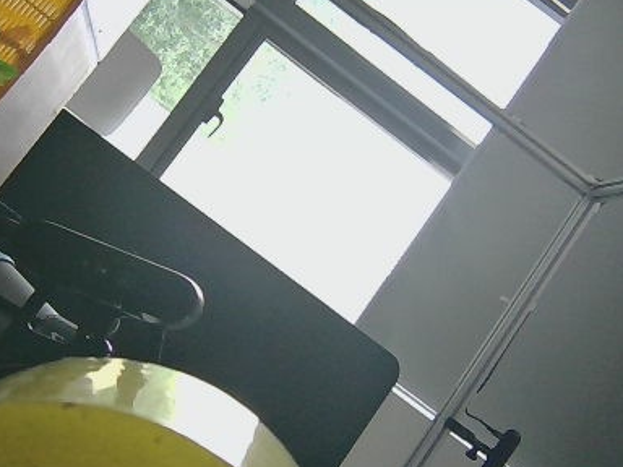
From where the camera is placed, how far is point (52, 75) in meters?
1.150

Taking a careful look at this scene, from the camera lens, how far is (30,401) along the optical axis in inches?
4.10

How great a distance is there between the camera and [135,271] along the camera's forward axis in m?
0.370

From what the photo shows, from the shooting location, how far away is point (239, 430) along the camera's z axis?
4.81 inches

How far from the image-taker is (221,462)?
0.106 metres

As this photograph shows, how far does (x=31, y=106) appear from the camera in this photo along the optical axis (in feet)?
3.792

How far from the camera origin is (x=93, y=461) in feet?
0.342

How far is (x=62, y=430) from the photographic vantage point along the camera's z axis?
0.104m

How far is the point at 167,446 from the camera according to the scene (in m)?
0.105
